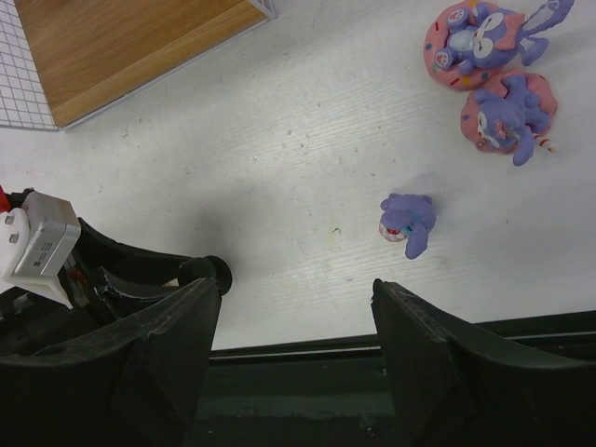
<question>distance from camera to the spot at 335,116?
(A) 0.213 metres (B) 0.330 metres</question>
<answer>B</answer>
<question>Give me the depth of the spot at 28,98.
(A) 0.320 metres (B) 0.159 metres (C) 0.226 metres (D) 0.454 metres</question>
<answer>D</answer>
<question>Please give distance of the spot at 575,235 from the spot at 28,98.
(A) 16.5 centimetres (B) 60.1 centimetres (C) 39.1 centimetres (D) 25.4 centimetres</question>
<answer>B</answer>
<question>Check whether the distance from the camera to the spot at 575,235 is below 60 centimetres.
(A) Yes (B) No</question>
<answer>A</answer>
